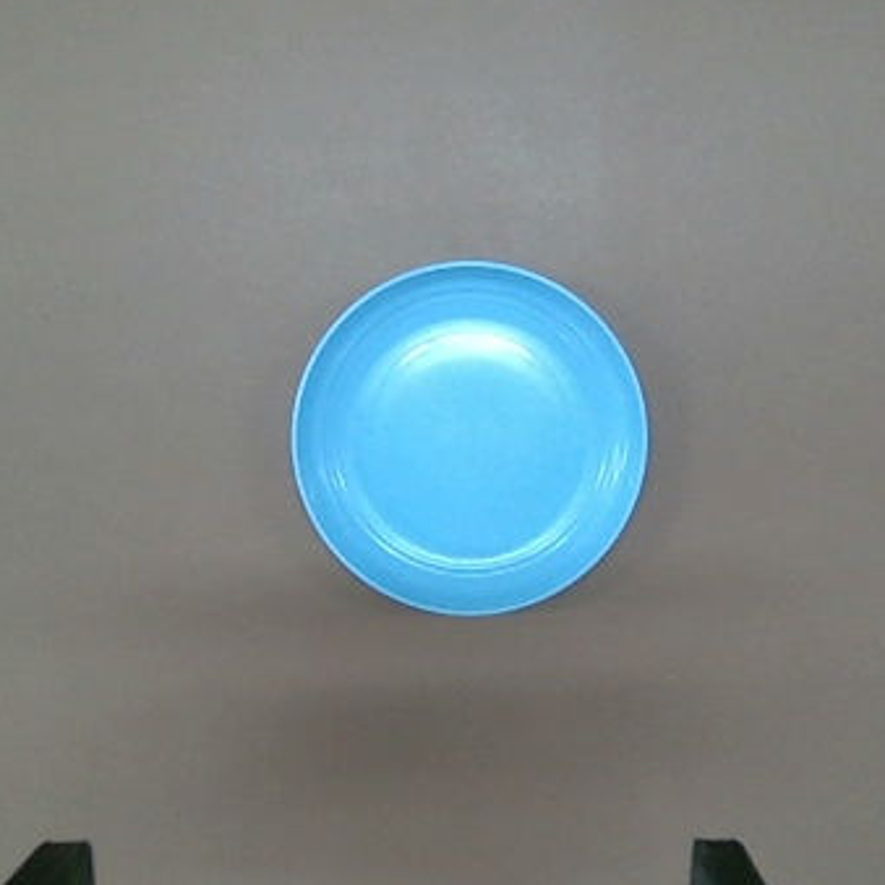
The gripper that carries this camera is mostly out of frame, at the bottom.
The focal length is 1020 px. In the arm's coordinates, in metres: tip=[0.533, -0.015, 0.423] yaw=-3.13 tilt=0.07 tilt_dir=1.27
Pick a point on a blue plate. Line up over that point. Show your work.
Blue plate: pixel (471, 424)
Where the gripper would land: (458, 473)
Offset right in the picture ≈ 0.007 m
Offset up in the picture ≈ 0.028 m
Picture right, in the arm's axes = (cos(yaw), sin(yaw)) = (cos(-3.13), sin(-3.13)) = (-1.000, -0.012)
Picture up, in the arm's axes = (-sin(yaw), cos(yaw)) = (0.012, -1.000)
Move = offset right × picture right + offset up × picture up = 0.007 × (-1.000, -0.012) + 0.028 × (0.012, -1.000) = (-0.007, -0.028) m
New position = tip + move = (0.533, -0.015) + (-0.007, -0.028) = (0.526, -0.043) m
Length of the move = √((-0.007)² + (-0.028)²) = 0.029 m
Already lined up (within 0.02 m)? 0.029 ≥ 0.02, so no
